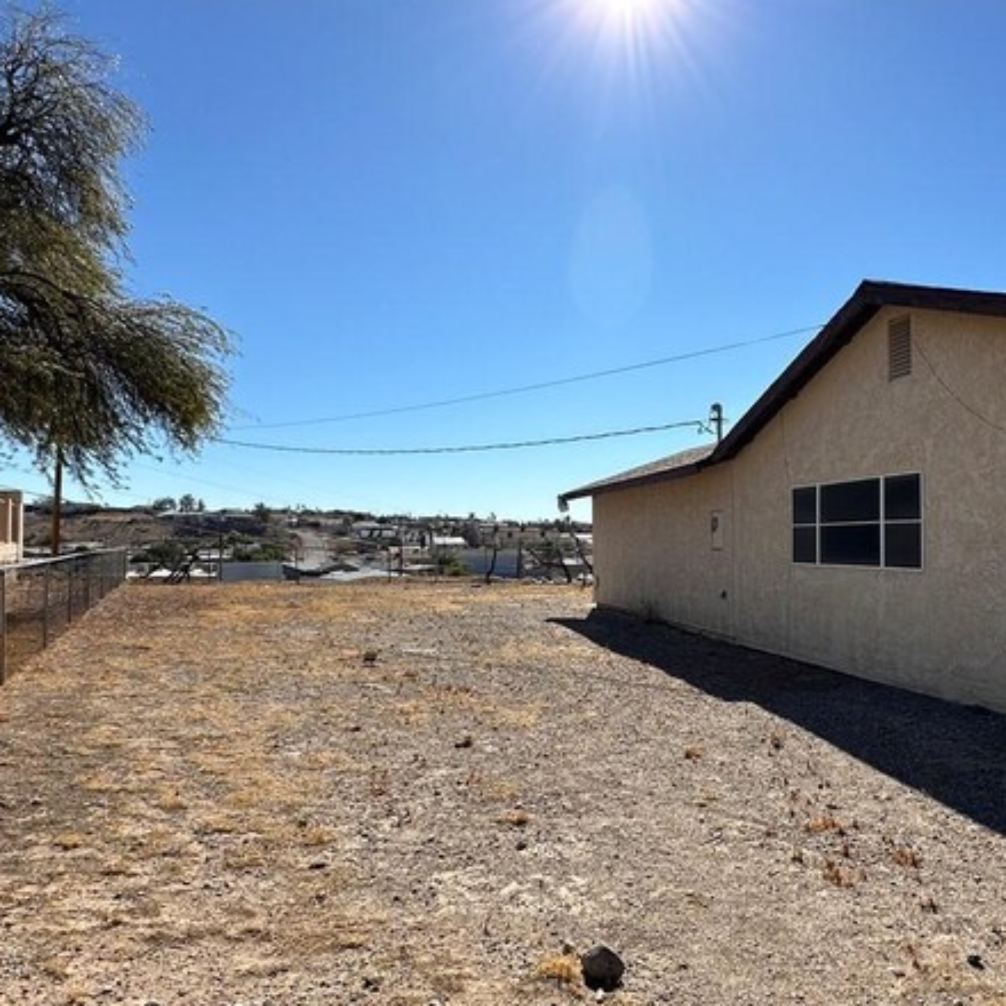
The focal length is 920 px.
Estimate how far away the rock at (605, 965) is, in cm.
342.8
